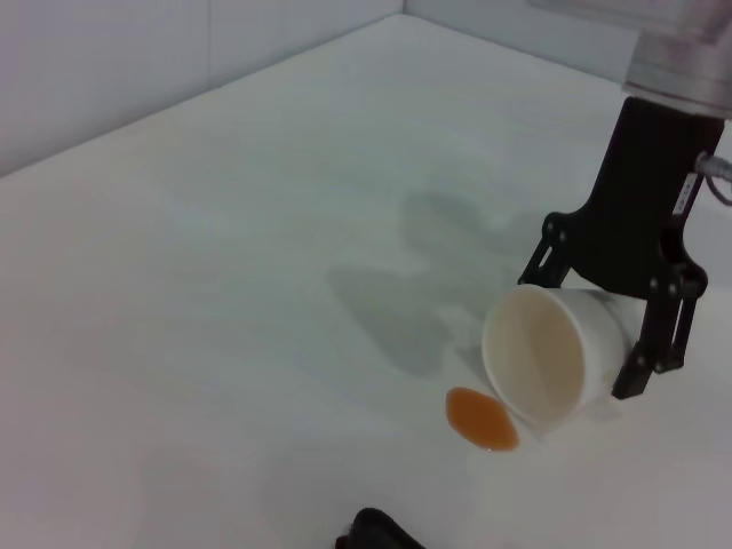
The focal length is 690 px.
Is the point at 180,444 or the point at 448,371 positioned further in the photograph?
the point at 448,371

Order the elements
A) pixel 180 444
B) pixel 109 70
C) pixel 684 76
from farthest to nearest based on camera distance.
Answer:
1. pixel 109 70
2. pixel 180 444
3. pixel 684 76

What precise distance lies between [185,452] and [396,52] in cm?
59.8

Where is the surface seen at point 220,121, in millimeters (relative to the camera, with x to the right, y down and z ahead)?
(-117, -133, 595)

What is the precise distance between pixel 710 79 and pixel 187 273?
0.30 meters

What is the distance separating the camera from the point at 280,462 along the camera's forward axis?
335mm

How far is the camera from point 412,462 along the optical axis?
349 mm

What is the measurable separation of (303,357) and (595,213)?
174mm

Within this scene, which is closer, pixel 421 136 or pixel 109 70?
pixel 109 70

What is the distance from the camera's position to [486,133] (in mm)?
675

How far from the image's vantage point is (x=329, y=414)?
14.33 inches

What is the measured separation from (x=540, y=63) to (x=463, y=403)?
0.60 m

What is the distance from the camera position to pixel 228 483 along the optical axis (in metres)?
0.32

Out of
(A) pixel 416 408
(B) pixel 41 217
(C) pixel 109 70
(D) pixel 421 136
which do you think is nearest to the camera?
(A) pixel 416 408

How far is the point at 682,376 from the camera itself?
441 millimetres

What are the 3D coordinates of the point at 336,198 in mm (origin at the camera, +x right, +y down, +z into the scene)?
(-16, -61, 534)

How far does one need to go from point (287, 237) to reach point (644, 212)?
238 millimetres

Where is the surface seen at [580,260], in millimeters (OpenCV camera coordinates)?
(115, -9, 363)

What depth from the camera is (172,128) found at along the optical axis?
1.874ft

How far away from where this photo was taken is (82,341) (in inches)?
14.71

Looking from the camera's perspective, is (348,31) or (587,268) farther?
(348,31)

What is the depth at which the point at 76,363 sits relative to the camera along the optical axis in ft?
1.19

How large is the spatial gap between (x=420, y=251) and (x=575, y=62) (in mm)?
466
